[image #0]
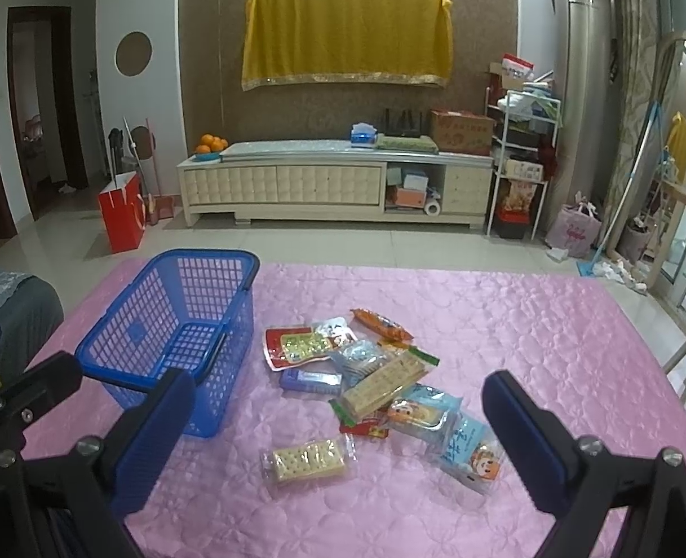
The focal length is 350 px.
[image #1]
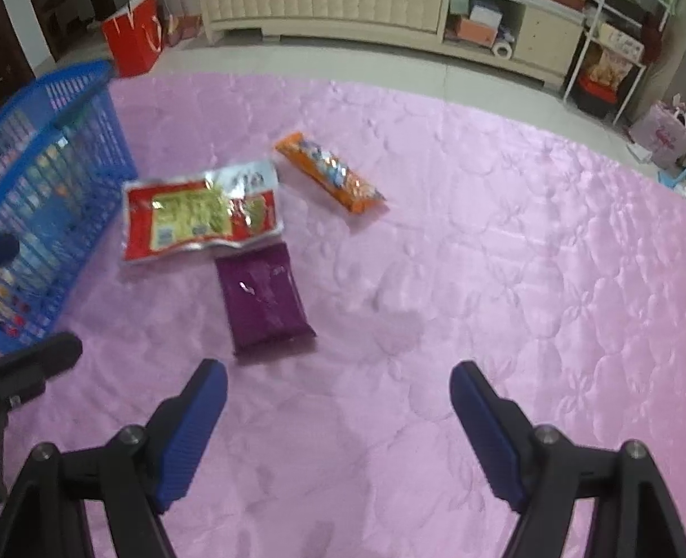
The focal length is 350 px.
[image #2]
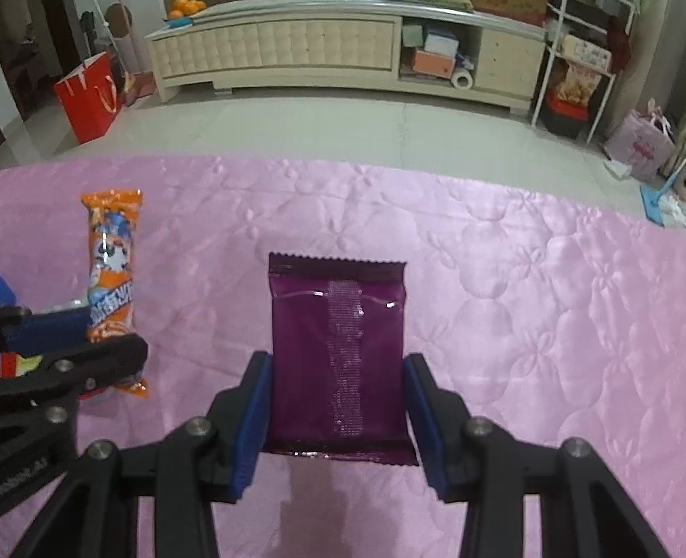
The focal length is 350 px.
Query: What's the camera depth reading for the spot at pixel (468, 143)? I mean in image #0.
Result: 1.640m
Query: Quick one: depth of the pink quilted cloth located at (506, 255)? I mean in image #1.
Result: 0.253m
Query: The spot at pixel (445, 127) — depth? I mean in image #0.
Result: 1.608m
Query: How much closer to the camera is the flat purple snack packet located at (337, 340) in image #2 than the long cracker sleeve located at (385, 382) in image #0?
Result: 0.286m
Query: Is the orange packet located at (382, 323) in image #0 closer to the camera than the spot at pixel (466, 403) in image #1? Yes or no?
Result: No
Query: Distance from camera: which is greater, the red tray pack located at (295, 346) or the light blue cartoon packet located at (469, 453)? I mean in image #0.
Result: The red tray pack
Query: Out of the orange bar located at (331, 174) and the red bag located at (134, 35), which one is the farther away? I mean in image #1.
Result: The red bag
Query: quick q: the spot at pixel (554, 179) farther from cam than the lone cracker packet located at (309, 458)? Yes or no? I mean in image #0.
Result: Yes
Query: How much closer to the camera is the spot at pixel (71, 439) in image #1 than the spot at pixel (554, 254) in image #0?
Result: 1.444m
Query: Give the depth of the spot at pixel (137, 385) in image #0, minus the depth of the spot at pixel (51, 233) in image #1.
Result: 0.087m
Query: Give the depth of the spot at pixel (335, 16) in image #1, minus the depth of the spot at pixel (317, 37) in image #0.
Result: -0.369m
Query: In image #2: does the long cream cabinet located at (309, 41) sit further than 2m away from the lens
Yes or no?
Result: No
